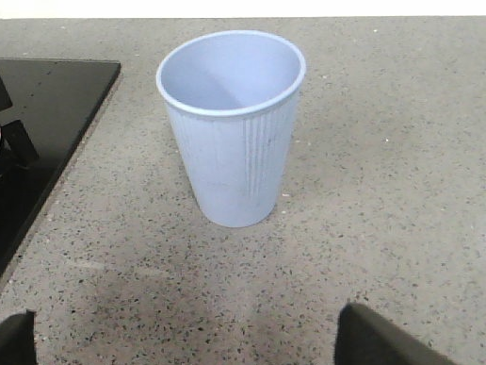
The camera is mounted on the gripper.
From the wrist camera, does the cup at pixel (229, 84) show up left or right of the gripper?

From what I can see, right.

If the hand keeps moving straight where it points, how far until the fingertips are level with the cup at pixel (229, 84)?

The cup at pixel (229, 84) is 0.212 m ahead.

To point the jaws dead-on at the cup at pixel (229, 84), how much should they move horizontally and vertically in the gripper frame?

You'd move 0.029 m right and 0.046 m up.

